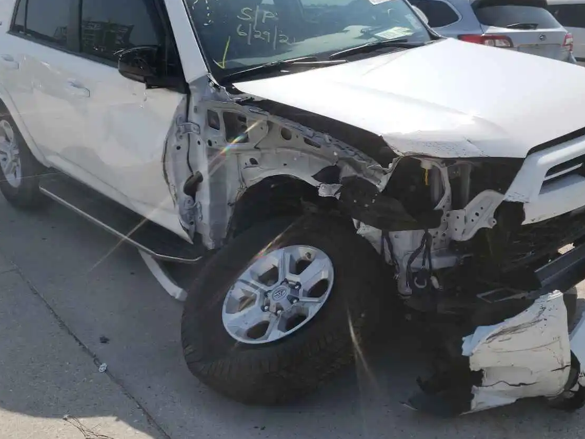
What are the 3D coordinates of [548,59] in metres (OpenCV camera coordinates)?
(1.43, -0.89, 3.97)

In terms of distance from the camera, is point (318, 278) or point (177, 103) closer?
point (318, 278)

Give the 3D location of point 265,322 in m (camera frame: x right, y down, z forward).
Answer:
(-0.12, 0.46, 3.23)

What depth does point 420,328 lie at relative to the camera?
3.79 m

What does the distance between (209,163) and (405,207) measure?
1.18 metres

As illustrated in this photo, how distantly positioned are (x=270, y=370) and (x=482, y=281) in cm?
97

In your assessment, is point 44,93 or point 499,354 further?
point 44,93

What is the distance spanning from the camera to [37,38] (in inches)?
202

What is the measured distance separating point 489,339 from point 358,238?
0.73 metres

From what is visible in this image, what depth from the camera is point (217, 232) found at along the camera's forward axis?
384 cm

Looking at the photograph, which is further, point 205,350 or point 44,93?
point 44,93

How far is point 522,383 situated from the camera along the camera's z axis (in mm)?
2841

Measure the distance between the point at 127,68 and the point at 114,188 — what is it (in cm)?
108

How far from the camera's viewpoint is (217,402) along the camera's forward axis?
3396mm

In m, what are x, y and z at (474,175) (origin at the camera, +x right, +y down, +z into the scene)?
(0.73, -0.18, 2.86)

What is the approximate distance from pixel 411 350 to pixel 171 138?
1668mm

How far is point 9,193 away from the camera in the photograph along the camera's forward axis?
6107mm

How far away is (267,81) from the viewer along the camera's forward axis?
3.50 metres

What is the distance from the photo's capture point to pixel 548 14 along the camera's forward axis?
8.57 meters

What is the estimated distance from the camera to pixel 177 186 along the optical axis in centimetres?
390

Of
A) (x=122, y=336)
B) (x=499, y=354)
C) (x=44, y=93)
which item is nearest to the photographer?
(x=499, y=354)

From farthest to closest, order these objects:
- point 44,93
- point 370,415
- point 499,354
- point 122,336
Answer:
1. point 44,93
2. point 122,336
3. point 370,415
4. point 499,354

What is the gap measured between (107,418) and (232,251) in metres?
0.93
